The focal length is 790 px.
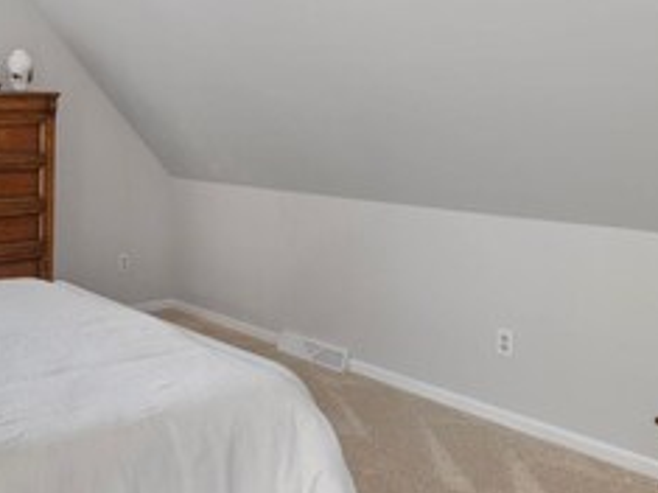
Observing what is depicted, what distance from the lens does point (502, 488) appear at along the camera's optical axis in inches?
127

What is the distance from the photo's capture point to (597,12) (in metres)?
2.62

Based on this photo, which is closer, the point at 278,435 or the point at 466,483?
the point at 278,435

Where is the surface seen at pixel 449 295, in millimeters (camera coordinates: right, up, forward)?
(508, -202, 4006)

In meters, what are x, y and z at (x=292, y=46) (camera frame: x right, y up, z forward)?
(-0.16, 0.88, 3.45)

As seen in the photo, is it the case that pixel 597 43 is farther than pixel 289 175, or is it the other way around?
pixel 289 175

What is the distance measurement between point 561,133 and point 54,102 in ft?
8.02

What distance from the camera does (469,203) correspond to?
384 centimetres

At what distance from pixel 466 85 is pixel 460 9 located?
0.40 metres

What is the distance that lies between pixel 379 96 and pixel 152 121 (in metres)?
1.79

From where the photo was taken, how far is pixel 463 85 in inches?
126

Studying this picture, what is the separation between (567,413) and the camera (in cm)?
372

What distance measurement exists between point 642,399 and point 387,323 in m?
1.13

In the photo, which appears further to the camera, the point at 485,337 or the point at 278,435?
the point at 485,337

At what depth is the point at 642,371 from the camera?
11.6 feet

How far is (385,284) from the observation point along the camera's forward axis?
422cm

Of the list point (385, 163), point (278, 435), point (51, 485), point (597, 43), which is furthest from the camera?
point (385, 163)

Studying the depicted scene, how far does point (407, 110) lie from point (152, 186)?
2250 mm

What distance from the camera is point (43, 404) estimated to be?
1805 millimetres

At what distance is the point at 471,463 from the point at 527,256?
3.00ft

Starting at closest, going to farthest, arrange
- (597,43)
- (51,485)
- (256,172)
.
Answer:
1. (51,485)
2. (597,43)
3. (256,172)

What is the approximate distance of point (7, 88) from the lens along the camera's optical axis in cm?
418

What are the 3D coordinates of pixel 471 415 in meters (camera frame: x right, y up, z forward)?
(0.57, -0.72, 3.93)
